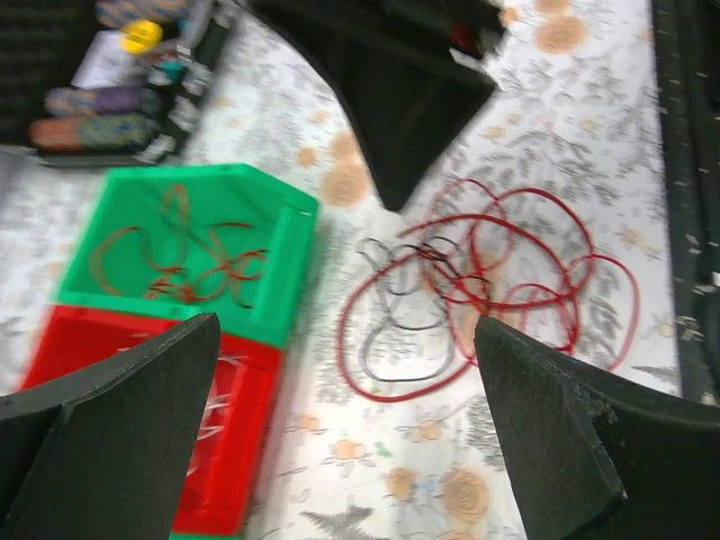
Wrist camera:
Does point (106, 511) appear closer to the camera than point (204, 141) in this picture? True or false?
true
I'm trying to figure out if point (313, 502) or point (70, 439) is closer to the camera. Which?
point (70, 439)
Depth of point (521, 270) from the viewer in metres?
0.305
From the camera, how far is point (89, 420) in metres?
0.076
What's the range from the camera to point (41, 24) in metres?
0.537
